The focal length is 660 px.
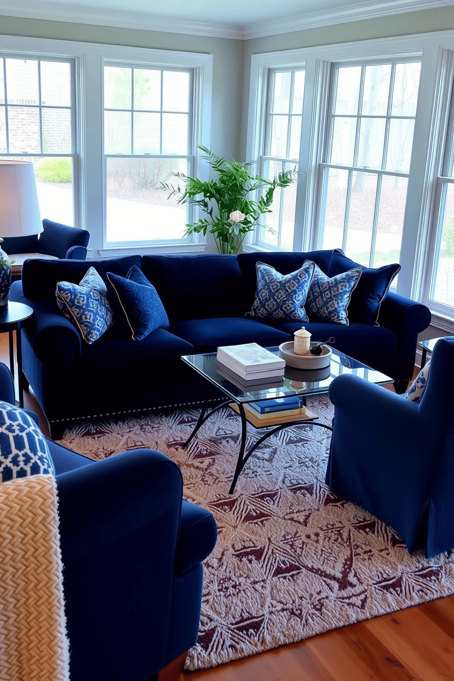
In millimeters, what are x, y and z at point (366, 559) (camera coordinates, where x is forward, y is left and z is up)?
(2656, -565, -888)

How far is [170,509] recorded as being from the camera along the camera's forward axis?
177cm

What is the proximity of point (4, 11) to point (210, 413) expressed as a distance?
13.6ft

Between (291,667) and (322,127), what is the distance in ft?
15.5

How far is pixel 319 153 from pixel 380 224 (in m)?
1.02

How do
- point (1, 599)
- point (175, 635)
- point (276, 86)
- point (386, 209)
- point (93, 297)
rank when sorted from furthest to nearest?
1. point (276, 86)
2. point (386, 209)
3. point (93, 297)
4. point (175, 635)
5. point (1, 599)

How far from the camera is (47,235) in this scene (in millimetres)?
5793

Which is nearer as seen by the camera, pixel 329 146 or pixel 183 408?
pixel 183 408

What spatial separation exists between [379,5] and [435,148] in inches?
46.3

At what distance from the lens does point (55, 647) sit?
155 centimetres

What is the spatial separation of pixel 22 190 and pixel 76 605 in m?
2.36

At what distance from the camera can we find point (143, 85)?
249 inches

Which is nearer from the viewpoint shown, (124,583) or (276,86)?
(124,583)

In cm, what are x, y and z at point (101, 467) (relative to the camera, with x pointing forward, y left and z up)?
(165, 32, -32)

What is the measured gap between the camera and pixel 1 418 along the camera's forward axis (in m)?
1.62

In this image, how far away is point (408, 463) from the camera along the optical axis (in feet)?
8.56

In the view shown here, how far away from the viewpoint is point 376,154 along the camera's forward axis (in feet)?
17.4

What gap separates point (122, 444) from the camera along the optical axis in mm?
3541

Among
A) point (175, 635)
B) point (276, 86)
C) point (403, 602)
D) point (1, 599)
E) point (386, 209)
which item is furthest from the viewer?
point (276, 86)

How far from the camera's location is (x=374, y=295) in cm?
440

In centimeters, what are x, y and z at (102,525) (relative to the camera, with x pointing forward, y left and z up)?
(161, 31, -45)

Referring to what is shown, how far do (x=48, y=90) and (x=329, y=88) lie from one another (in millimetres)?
2521

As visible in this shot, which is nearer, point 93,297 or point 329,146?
point 93,297
